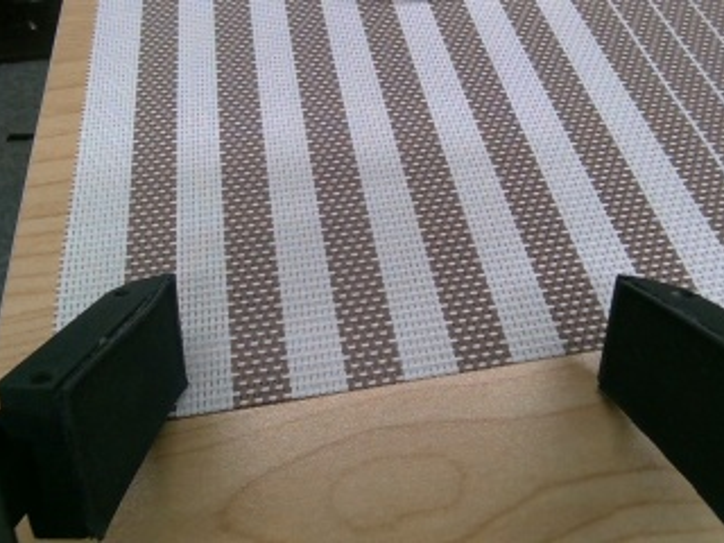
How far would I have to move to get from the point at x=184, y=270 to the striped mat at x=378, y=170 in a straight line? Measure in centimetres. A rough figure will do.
5 centimeters.
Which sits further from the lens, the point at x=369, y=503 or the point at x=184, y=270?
The point at x=184, y=270.
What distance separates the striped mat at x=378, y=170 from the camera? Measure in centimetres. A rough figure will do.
12 centimeters.
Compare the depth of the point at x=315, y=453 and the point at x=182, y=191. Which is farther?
The point at x=182, y=191.
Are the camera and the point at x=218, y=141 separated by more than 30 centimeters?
Nope.
